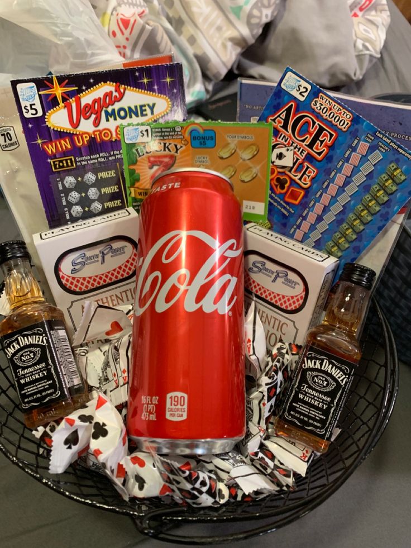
Can I get the width of the jack daniel's miniature bottle at 327,365? No need to be exact. Reply in plain English. My estimate is 3 cm.
How far does the red coca-cola can lie from the point of view of this shot? No need to be exact. Reply in plain English. That's 29 cm.
how wide would u say the red coca-cola can is
No need to be exact. Reply in plain English. roughly 5 cm
Determine whether the playing card deck box at 91,262 is narrower than 3 cm. True or false? false
What is the longest dimension of the red coca-cola can? No need to be exact. Reply in plain English. Maybe 14 cm.
What depth does the camera see the black bottle cap at 358,275 at? No need to be exact. Reply in plain English. Roughly 31 cm from the viewpoint.
